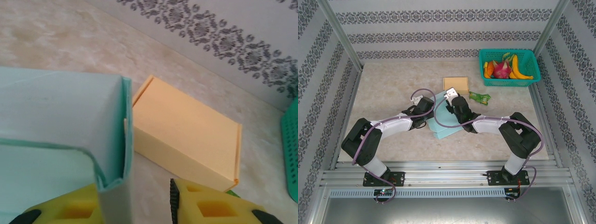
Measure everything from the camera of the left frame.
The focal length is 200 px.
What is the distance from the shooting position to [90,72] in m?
0.32

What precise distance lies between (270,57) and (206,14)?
15.1cm

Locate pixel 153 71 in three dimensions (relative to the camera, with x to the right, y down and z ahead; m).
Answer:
(0.009, -0.075, 0.378)

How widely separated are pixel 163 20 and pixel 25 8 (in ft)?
0.87

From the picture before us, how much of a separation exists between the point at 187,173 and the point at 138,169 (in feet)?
0.19

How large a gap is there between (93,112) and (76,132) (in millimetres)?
12

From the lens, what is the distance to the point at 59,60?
0.31 m

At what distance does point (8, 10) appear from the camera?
34.3cm

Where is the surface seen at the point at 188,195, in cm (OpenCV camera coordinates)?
(1.4, 3.0, 7.3)

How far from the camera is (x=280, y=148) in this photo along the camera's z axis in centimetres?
36.2

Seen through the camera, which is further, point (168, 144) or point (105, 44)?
point (105, 44)

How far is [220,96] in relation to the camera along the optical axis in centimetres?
40.2

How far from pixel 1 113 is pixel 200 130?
22.9 cm

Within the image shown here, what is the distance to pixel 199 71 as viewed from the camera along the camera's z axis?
0.44 meters

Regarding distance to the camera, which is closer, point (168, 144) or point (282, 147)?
point (168, 144)

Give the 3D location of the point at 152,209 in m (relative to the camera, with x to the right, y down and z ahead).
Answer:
(0.004, 0.103, 0.215)

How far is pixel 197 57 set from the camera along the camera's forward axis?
17.64 inches

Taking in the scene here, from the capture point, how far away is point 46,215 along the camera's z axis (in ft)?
0.20

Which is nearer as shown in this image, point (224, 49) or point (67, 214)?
point (67, 214)

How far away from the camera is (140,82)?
1.126ft

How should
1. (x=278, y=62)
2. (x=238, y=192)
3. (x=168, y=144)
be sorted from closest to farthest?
(x=168, y=144) → (x=238, y=192) → (x=278, y=62)

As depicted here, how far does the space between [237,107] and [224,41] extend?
136 mm

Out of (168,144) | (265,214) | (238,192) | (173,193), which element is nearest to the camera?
(265,214)
